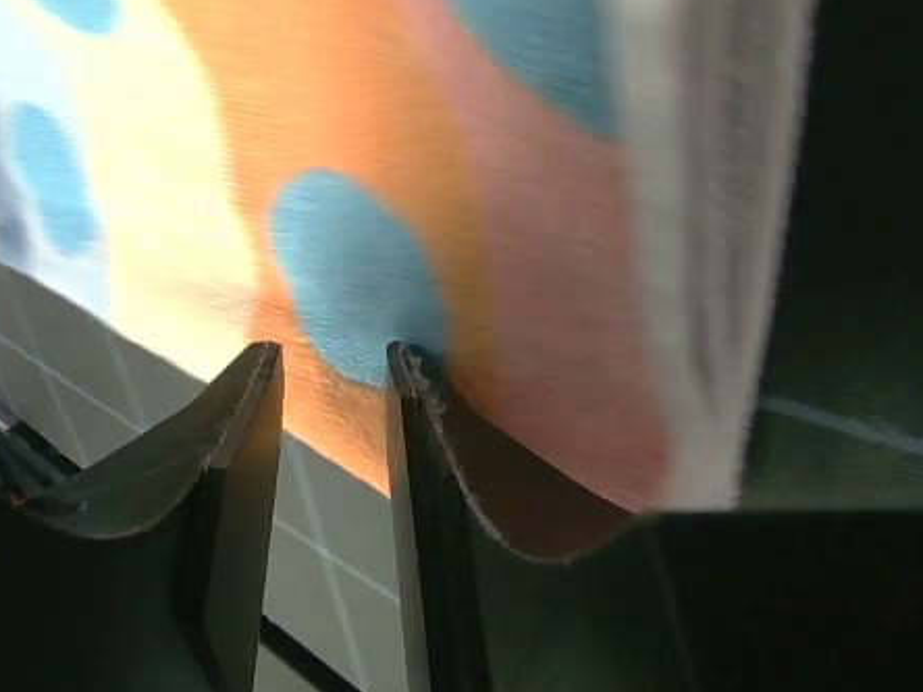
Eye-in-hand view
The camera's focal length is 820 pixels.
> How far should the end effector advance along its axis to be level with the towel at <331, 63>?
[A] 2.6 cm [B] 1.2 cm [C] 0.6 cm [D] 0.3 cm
A
